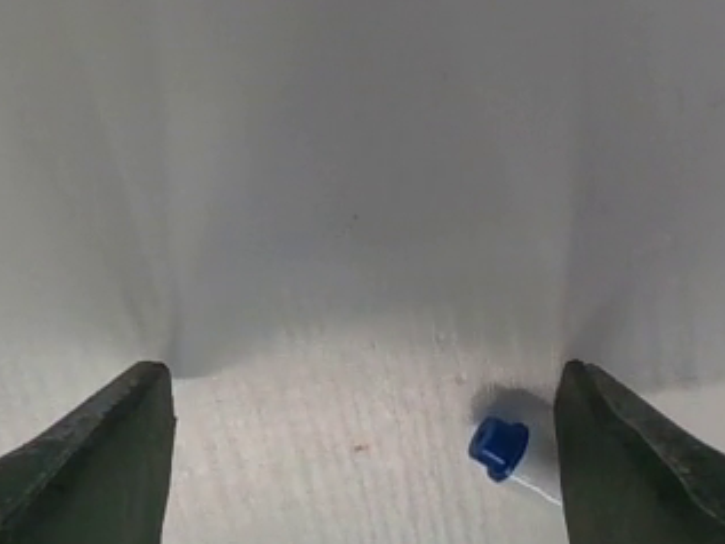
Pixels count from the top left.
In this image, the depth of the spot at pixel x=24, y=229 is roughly 0.150 m.
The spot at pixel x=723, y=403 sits 0.151 m from the camera.
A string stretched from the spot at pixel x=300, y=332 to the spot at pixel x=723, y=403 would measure 0.066 m.
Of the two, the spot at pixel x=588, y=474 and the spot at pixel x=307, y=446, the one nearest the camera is the spot at pixel x=588, y=474.
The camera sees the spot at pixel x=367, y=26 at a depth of 0.134 m.
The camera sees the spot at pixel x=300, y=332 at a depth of 0.152 m.
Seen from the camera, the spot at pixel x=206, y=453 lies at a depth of 0.162 m.
